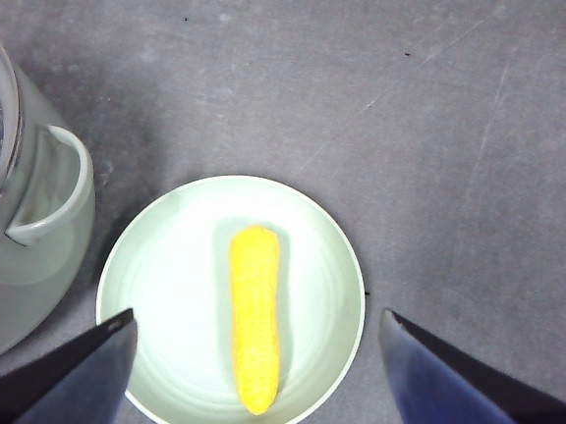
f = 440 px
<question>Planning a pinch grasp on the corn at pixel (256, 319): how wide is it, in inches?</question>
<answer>1.3in</answer>
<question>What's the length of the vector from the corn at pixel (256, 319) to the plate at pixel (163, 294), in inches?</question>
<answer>3.5in</answer>
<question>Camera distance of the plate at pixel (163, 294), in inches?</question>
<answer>14.1in</answer>
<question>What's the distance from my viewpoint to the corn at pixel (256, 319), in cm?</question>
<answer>31.6cm</answer>
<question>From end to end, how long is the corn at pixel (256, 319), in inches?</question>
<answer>5.3in</answer>
